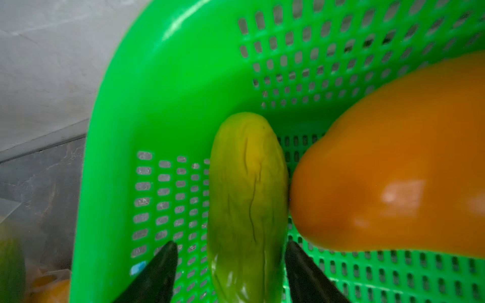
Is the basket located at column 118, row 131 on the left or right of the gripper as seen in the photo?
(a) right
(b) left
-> (b) left
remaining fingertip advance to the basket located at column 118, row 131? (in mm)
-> 10 mm
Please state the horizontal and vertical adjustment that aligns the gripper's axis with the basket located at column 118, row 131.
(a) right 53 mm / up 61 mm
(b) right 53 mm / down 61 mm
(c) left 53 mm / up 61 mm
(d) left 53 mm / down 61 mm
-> (c) left 53 mm / up 61 mm
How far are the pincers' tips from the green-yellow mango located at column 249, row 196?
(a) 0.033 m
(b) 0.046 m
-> (a) 0.033 m
